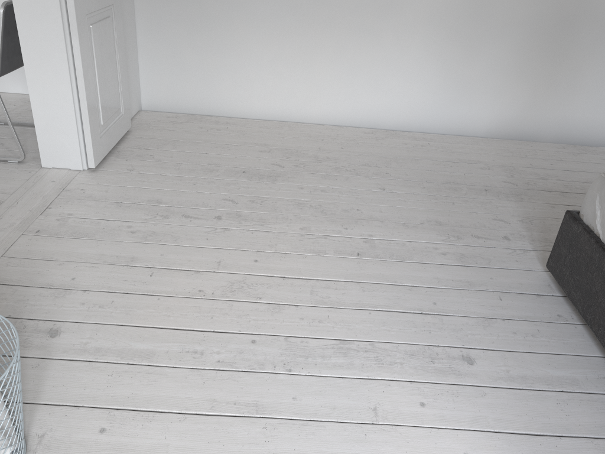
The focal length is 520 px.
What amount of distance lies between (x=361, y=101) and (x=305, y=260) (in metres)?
1.89

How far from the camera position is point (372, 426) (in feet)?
4.91

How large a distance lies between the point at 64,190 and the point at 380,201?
1.60 m

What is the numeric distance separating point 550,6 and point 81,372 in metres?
3.49

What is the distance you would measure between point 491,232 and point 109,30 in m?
2.27

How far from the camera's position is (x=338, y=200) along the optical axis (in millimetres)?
2740

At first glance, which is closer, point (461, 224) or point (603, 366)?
point (603, 366)

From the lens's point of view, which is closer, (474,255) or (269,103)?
(474,255)

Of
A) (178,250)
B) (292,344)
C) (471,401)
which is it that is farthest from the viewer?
(178,250)

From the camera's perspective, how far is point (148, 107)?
3.79 metres

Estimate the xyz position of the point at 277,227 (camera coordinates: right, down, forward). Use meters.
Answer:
(-0.12, 0.01, 2.44)

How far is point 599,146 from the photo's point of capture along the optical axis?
154 inches

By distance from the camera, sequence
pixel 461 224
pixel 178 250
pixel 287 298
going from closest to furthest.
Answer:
pixel 287 298 < pixel 178 250 < pixel 461 224

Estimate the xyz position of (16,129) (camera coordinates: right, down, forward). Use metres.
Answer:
(-1.76, -0.59, 3.22)

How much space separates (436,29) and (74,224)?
2.60 meters

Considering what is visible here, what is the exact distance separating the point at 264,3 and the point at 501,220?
6.73 ft

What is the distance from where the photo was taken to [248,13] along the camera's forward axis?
11.4 ft

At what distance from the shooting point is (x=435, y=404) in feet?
5.22

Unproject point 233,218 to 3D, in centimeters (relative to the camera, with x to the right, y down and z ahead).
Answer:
(-33, -3, 248)

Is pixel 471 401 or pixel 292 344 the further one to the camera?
pixel 292 344

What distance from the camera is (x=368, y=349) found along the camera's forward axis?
177 cm

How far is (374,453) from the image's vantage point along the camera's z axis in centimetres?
142

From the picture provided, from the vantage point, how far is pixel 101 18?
274 centimetres
